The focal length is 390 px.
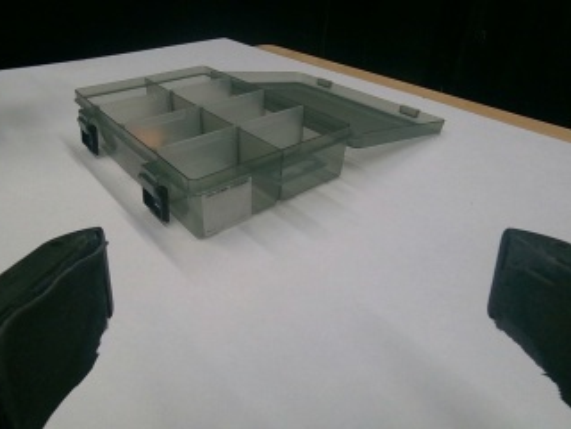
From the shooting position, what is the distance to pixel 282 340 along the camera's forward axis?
0.176m

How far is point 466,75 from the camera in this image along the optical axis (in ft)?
4.647

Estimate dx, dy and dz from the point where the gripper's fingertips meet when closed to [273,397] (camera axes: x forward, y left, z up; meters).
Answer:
(0.040, 0.008, -0.066)

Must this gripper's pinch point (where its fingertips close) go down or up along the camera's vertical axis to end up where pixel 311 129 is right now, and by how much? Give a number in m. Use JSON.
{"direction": "up", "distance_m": 0.072}

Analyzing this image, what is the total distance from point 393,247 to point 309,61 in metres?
0.499

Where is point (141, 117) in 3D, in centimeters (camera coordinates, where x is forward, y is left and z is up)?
(31.7, 12.0, 8.1)

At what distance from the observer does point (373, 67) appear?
1.490m

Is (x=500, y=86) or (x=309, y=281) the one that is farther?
(x=500, y=86)

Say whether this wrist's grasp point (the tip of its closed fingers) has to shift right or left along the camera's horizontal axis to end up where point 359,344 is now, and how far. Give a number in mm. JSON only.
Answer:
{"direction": "right", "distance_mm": 30}

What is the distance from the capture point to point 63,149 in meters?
0.319

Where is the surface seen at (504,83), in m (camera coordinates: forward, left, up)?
(1.394, -0.765, 0.461)

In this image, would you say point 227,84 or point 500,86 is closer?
point 227,84

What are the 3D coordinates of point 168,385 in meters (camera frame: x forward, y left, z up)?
(0.154, 0.047, -0.069)

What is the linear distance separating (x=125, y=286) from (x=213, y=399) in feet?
0.260

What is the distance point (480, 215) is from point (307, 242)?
0.405 ft

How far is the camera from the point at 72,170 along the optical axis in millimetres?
290

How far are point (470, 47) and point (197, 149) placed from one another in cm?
141.9

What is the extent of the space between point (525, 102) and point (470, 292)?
4.857ft

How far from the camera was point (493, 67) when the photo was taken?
1377mm

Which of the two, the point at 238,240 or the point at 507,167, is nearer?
the point at 238,240

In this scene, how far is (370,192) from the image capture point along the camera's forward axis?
285mm

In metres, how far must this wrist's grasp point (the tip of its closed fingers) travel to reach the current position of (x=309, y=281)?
0.099

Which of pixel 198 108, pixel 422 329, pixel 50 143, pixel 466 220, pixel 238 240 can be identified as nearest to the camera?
pixel 422 329

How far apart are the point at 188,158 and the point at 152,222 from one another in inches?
1.86

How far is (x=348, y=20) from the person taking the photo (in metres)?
1.439

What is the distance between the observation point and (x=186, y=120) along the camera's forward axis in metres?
0.292

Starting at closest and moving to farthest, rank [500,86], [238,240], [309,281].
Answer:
[309,281] < [238,240] < [500,86]
